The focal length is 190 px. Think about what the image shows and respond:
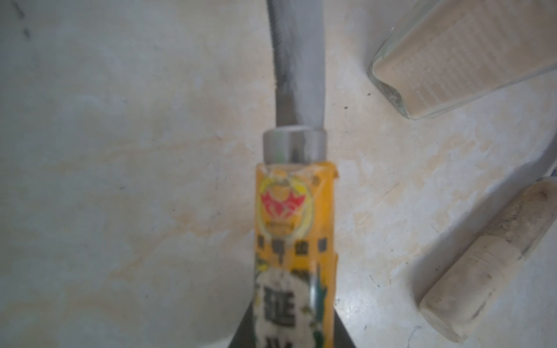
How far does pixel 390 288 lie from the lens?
0.369 ft

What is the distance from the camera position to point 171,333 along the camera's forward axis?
8.2 centimetres

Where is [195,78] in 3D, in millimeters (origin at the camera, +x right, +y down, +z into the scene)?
(-39, -43, 85)

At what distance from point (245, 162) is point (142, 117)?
45 millimetres

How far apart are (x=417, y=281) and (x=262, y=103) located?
131 mm

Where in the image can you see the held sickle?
(295, 240)

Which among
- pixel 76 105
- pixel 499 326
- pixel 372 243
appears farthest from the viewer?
pixel 499 326

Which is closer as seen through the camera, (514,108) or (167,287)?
(167,287)

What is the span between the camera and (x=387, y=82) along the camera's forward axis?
0.100m

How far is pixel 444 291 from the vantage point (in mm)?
111

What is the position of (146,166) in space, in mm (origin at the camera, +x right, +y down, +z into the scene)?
(-57, -7, 80)

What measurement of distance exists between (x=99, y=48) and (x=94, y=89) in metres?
0.015

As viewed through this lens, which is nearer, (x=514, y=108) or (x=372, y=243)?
(x=372, y=243)

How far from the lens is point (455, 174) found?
12.5cm

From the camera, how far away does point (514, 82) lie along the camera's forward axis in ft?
0.221

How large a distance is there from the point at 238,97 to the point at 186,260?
71mm

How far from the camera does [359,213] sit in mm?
107

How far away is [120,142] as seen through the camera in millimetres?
78
